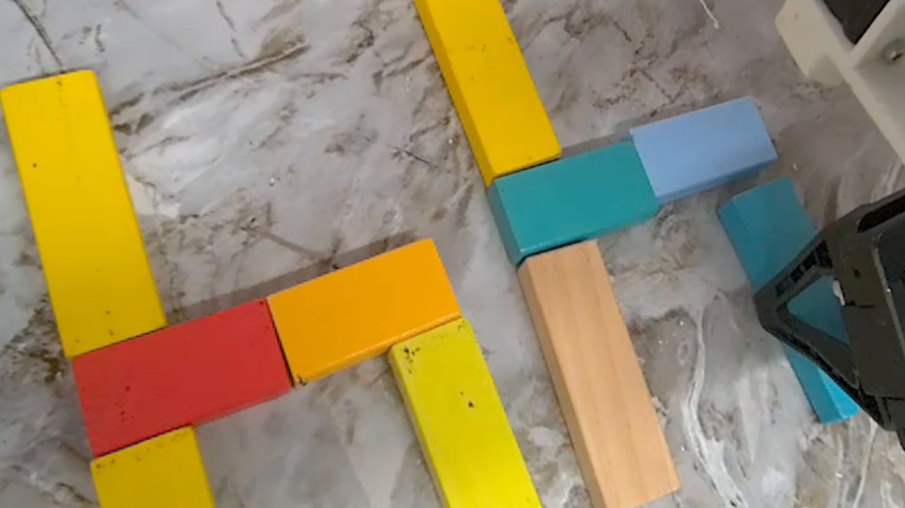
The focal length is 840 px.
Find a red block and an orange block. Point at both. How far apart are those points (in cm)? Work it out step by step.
Red block: pixel (184, 371), depth ≈ 26.3 cm
Orange block: pixel (363, 306), depth ≈ 28.3 cm
Difference across the image ≈ 5.5 cm
Depth difference = 28.3 - 26.3 = 2.0 cm
Total distance = sqrt(difference across the image^2 + depth difference^2) = sqrt(5.5^2 + 2.0^2) = 5.9 cm
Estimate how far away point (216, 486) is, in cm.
26.9
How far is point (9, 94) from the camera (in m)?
0.277
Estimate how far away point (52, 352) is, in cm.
26.9
